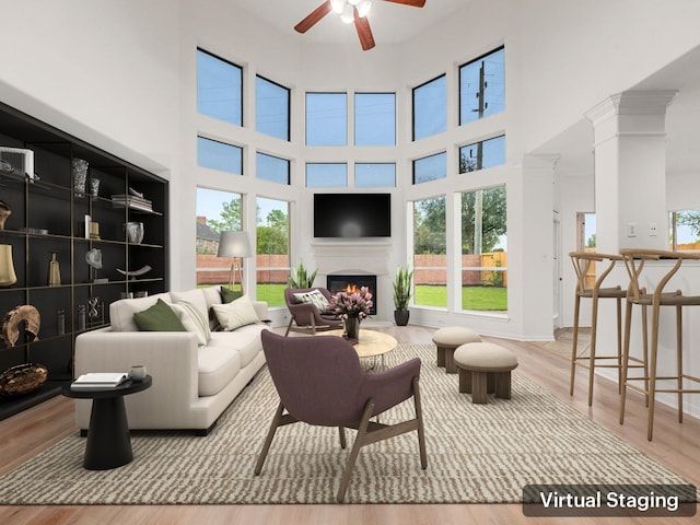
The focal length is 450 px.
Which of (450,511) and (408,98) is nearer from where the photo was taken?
(450,511)

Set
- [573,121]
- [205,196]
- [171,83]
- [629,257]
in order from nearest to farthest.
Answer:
1. [629,257]
2. [573,121]
3. [171,83]
4. [205,196]

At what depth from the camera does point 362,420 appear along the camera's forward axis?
2178mm

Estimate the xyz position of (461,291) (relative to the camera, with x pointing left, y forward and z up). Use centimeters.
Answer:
(-186, 758, -49)

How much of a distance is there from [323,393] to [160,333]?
1330 mm

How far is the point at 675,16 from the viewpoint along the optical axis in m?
3.44

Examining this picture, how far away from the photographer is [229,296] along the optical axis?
520 centimetres

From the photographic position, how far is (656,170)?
4137 mm

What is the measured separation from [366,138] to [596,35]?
461 cm

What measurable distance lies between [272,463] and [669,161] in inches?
325

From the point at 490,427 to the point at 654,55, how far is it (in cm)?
324

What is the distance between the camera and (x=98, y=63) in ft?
13.9

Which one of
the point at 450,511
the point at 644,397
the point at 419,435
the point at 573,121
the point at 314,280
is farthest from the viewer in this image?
the point at 314,280

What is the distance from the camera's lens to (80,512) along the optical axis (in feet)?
6.64

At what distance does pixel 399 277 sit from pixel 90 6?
5.67m

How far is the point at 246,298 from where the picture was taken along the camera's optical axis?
5.29 m

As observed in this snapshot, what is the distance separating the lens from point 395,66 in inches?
335

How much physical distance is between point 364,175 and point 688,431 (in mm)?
6566

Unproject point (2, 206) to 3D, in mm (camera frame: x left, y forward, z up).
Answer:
(2602, 3391, 422)

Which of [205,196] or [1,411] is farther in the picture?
[205,196]

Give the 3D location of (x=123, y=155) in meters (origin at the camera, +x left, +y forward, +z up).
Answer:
(2.51, 5.00, 1.18)

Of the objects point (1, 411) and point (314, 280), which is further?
point (314, 280)

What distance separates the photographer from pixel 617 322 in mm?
3961
